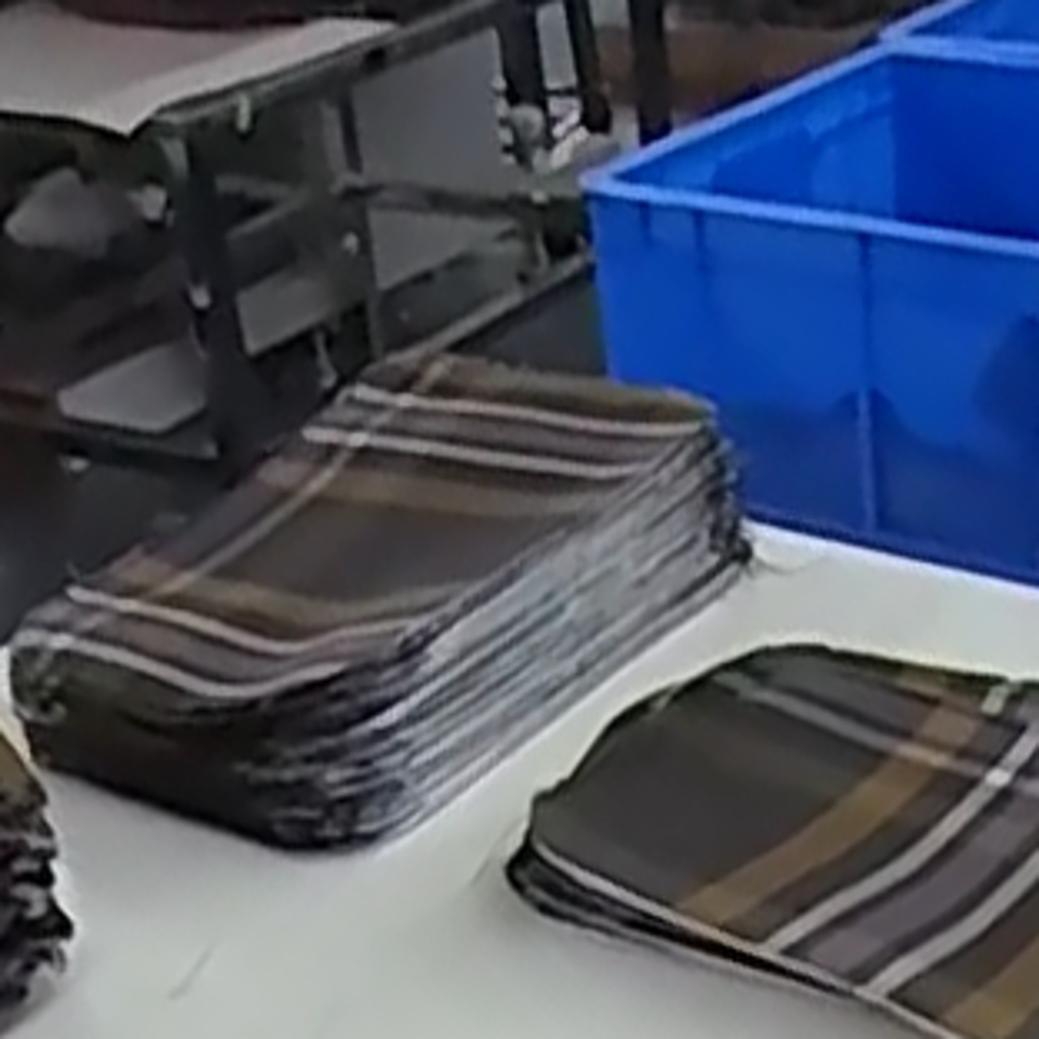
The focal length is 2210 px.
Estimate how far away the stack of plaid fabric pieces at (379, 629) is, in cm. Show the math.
Opposite edges: (119, 792), (677, 392)
True size ≈ 20.2 cm
Size in pixels = √((677 − 119)² + (792 − 392)²) = 687 px
Distance = focal length × true size ÷ size in pixels = 2210 × 20.2 ÷ 687 = 65.0 cm
